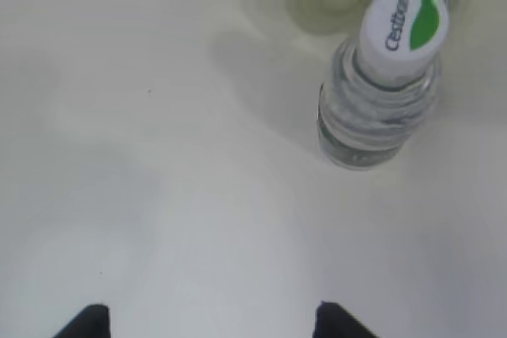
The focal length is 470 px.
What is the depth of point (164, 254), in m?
0.38
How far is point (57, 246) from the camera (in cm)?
40.7
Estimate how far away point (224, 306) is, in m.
0.37
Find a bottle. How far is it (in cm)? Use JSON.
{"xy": [378, 95], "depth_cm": 21.5}
